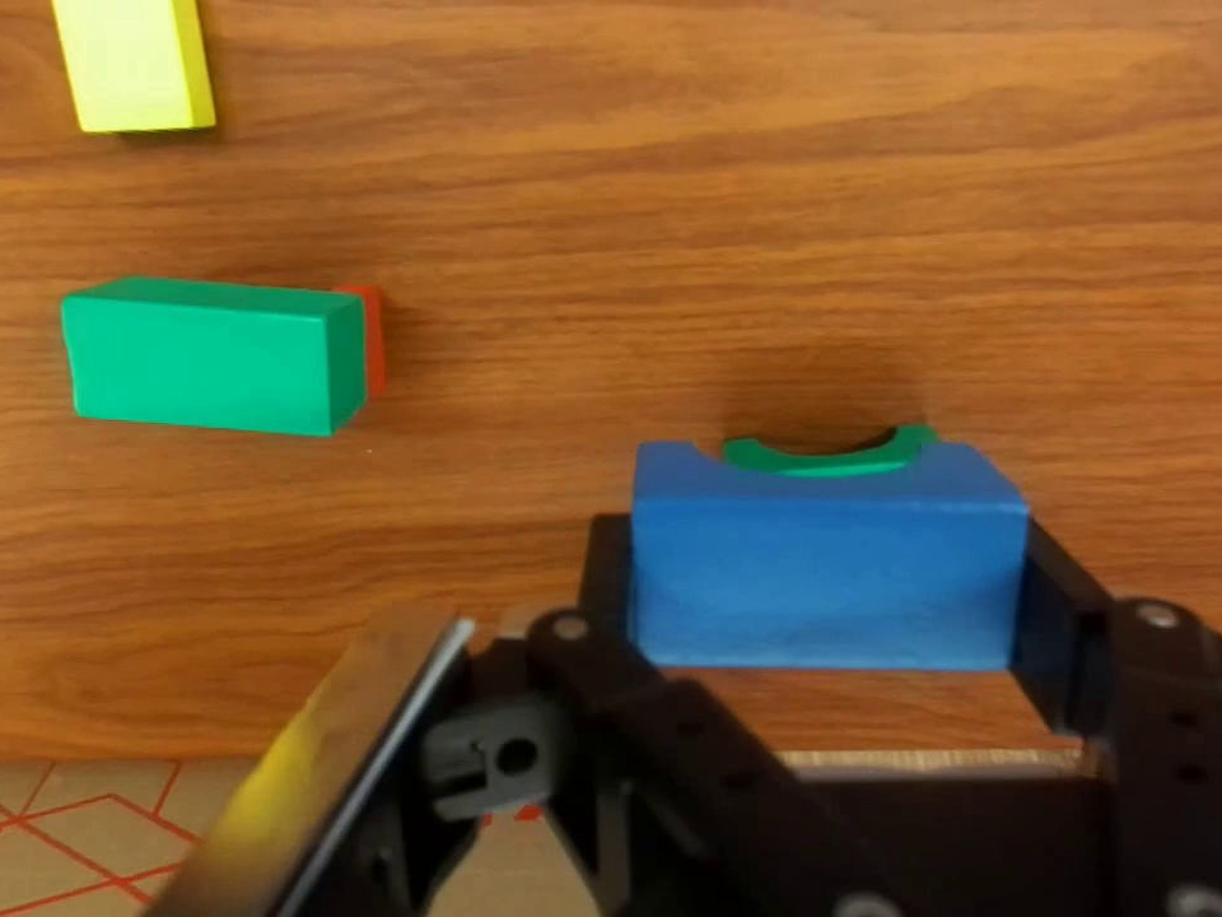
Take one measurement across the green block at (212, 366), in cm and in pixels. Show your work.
Physical span ≈ 3.5 cm
Opposite edges: (208, 426), (219, 283)
Span in pixels = sqrt((219 - 208)^2 + (426 - 283)^2) = 143 px
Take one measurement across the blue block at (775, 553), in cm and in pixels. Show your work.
Physical span ≈ 6.2 cm
Opposite edges: (632, 551), (1022, 558)
Span in pixels = sqrt((1022 - 632)^2 + (558 - 551)^2) = 390 px
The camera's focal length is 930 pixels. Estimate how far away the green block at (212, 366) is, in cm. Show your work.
Distance from the camera = focal length * physical span / span in pixels = 930 * 3.5 / 143 = 22.8 cm
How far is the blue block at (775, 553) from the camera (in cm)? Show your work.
Distance from the camera = focal length * physical span / span in pixels = 930 * 6.2 / 390 = 14.8 cm
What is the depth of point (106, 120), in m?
0.239
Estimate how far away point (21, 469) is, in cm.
29.6
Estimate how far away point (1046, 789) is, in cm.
9.5
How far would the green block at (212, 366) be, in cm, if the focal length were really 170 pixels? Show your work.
Distance from the camera = focal length * physical span / span in pixels = 170 * 3.5 / 143 = 4.2 cm
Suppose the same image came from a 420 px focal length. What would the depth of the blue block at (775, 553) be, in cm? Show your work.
Distance from the camera = focal length * physical span / span in pixels = 420 * 6.2 / 390 = 6.7 cm
